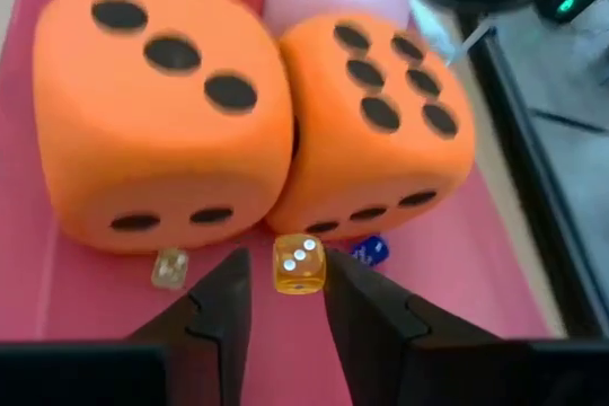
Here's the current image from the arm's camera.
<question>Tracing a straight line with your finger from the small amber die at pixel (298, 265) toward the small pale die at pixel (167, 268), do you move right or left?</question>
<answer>left</answer>
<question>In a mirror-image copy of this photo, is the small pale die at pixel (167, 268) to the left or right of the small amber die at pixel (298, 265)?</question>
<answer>right</answer>
